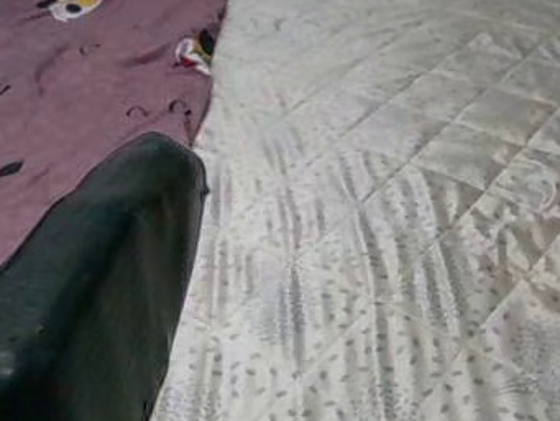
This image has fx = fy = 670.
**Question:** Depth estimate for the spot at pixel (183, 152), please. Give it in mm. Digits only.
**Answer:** 97

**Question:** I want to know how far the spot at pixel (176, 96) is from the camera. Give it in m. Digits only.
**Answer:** 0.889

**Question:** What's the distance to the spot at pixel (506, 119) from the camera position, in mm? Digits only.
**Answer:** 782

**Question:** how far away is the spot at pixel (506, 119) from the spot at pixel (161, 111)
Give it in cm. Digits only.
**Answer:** 43.2

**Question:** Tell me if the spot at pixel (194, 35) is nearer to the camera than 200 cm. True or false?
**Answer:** true

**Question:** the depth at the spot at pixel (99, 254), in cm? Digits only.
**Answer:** 7.1

